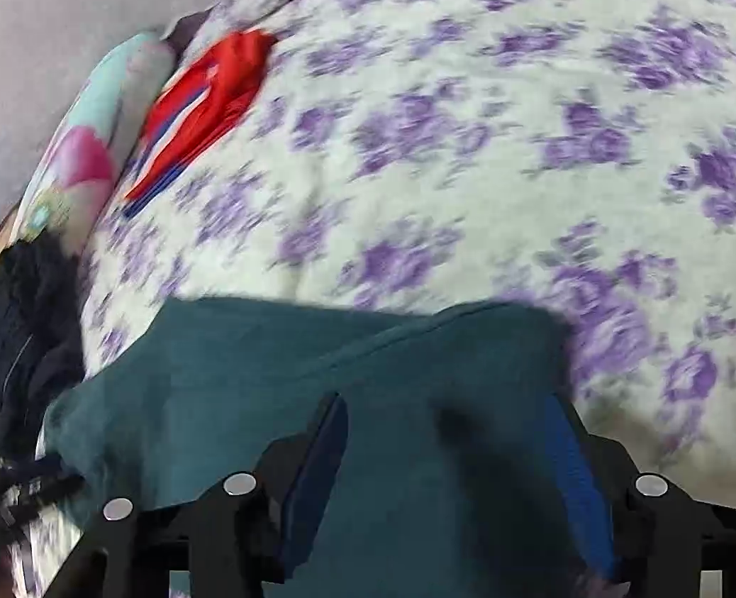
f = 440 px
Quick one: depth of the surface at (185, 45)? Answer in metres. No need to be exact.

0.66 metres

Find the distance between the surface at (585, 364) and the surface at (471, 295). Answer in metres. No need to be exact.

0.06 metres

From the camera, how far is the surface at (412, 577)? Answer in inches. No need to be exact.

5 inches

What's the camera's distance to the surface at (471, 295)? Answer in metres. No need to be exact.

0.17 metres

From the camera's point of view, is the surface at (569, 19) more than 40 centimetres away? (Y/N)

N

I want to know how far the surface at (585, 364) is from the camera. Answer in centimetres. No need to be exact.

14 centimetres

